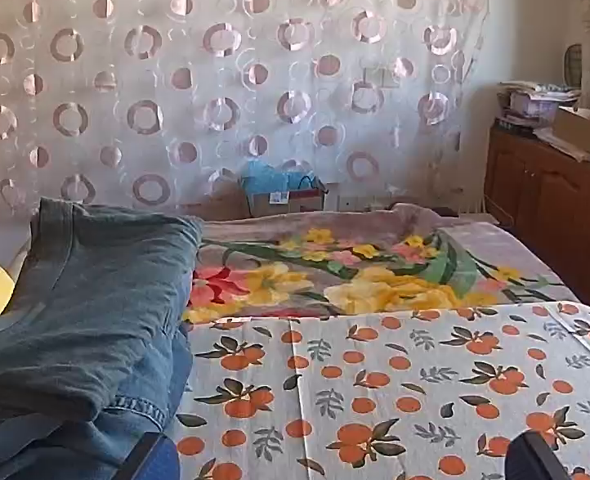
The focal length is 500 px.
Seen from the camera, the surface at (220, 432) lies at a depth of 1.2 feet.
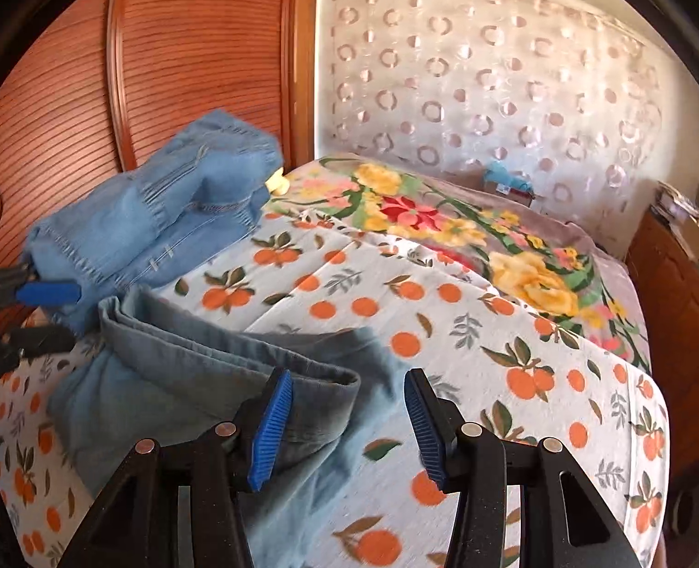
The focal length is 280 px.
Seen from the camera, the surface at (374, 150) lies at a depth of 6.1 feet.
